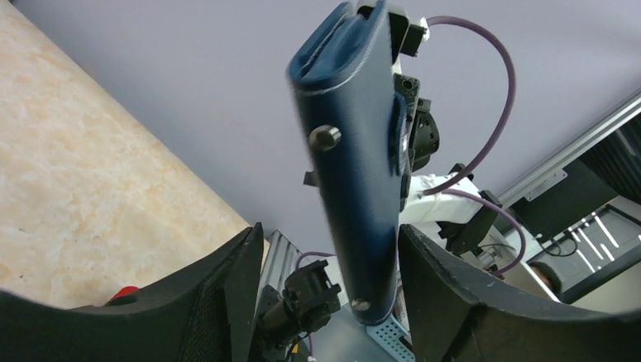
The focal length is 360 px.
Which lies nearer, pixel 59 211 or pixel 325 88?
pixel 325 88

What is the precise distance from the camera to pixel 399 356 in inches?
35.38

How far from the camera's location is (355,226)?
111mm

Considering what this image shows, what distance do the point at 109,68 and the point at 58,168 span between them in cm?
35.4

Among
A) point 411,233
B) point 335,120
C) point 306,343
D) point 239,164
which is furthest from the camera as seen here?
point 239,164

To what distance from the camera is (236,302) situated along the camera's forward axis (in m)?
0.10

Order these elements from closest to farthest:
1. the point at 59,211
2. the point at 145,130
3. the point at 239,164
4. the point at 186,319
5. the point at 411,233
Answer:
the point at 186,319 → the point at 411,233 → the point at 59,211 → the point at 145,130 → the point at 239,164

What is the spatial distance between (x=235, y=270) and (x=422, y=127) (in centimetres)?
29.0

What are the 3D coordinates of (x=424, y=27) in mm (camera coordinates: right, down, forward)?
(84, -123, 285)

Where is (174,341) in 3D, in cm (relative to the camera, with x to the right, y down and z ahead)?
(-2.6, 2.9, 6.3)

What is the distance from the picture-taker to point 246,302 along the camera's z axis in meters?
0.11

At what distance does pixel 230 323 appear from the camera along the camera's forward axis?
96 mm

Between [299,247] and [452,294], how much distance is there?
2.770 ft

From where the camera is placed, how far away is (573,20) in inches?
27.01

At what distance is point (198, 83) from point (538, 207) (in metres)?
0.89

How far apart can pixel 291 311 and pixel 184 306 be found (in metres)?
0.52

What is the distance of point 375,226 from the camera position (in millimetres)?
115

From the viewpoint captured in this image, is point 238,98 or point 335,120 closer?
point 335,120

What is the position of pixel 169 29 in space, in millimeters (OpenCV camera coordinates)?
(-306, -308, 733)

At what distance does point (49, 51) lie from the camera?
0.66 metres

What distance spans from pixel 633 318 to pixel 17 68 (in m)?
0.76

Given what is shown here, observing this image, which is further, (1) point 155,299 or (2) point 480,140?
(2) point 480,140

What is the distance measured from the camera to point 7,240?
381mm
